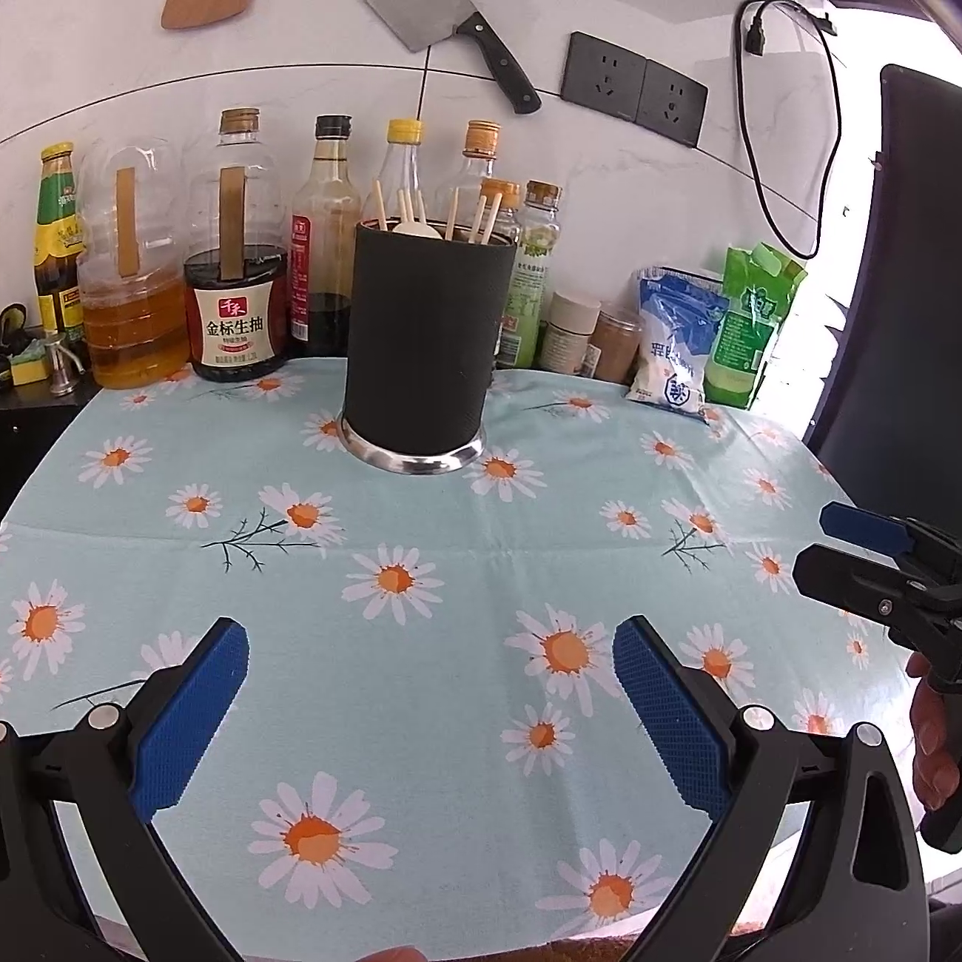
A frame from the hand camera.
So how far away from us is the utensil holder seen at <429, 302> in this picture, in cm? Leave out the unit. 25.3
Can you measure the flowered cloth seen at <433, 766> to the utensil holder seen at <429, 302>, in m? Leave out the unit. 0.246
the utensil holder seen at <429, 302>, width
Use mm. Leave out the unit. 99
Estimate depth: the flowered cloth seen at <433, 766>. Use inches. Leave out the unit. 7.0
